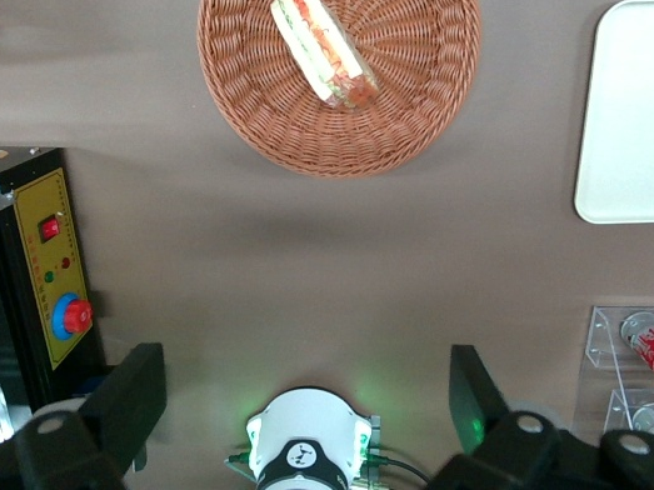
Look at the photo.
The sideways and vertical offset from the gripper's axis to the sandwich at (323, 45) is 0.9 centimeters to the left and 14.4 centimeters up.
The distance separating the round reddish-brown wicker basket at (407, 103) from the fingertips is 43.4 centimeters.
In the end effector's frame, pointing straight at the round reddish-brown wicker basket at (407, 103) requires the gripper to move up.
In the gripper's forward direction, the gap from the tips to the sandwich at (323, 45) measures 32.5 centimeters.
